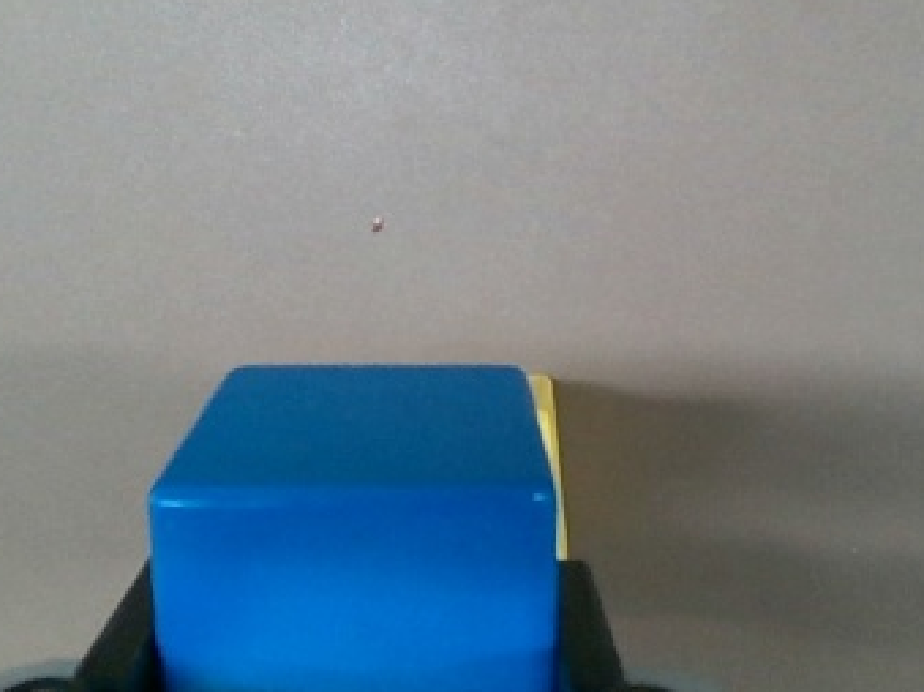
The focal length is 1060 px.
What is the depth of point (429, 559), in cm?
12.6
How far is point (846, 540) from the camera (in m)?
0.283
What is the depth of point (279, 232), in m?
0.297
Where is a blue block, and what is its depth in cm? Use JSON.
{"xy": [350, 519], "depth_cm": 12.5}
